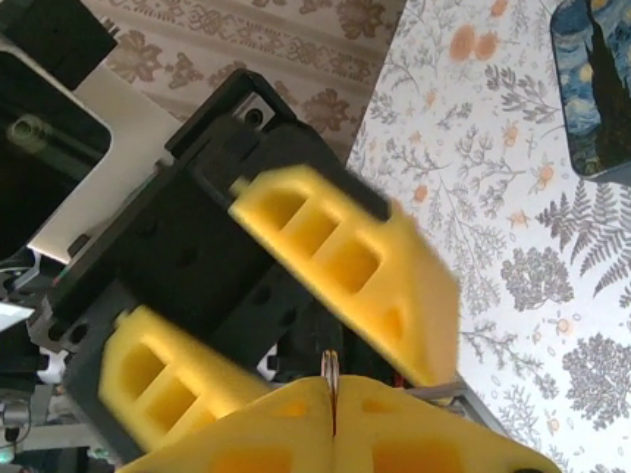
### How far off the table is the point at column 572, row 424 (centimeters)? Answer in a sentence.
Measured up from the table, the point at column 572, row 424 is at 0.0 cm.

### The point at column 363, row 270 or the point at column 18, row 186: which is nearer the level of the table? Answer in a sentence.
Of the point at column 363, row 270 and the point at column 18, row 186, the point at column 363, row 270 is lower.

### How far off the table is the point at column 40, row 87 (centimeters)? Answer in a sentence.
Relative to the table, the height of the point at column 40, row 87 is 36.8 cm.

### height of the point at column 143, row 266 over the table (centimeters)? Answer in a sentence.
Measured up from the table, the point at column 143, row 266 is at 33.5 cm.

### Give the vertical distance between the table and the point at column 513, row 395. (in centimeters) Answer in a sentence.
The point at column 513, row 395 is 0.0 cm above the table.

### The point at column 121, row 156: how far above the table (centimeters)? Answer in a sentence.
Relative to the table, the height of the point at column 121, row 156 is 34.5 cm.

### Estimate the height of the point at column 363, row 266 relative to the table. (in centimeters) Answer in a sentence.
Relative to the table, the height of the point at column 363, row 266 is 30.2 cm.

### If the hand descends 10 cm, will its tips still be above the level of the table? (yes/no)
yes

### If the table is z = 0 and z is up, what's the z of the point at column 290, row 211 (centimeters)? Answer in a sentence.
The point at column 290, row 211 is 31.2 cm above the table.

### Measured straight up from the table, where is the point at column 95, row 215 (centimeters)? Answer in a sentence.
Relative to the table, the height of the point at column 95, row 215 is 34.8 cm.

